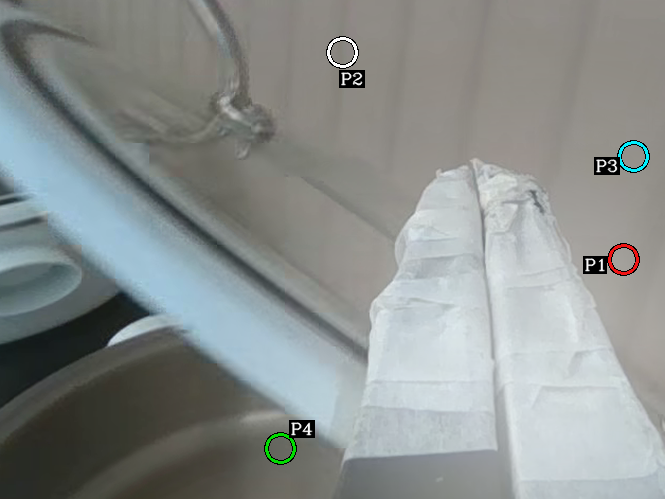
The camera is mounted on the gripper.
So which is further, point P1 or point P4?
point P4
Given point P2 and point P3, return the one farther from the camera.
point P2
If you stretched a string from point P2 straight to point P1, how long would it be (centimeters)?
~28.1 centimeters
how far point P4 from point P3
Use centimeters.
~28.0 centimeters
